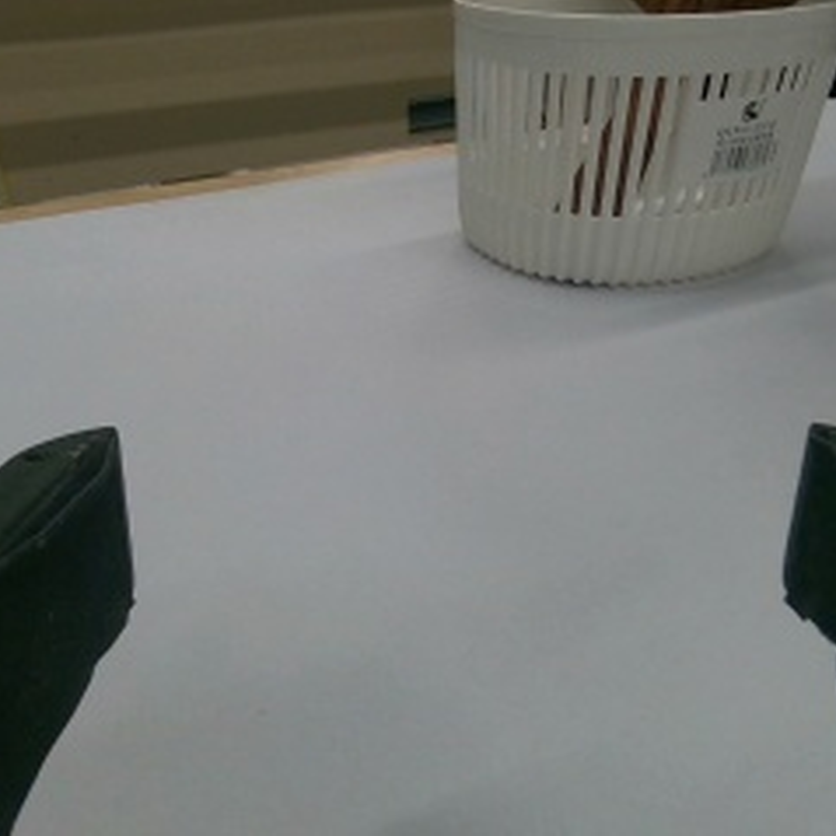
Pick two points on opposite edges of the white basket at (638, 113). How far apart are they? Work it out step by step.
Physical size ≈ 13.6 cm
Opposite edges: (459, 141), (809, 141)
Apparent size = 809 − 459 = 350 px
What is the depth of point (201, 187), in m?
0.480
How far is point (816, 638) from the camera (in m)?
0.164
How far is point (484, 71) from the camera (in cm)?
29.2
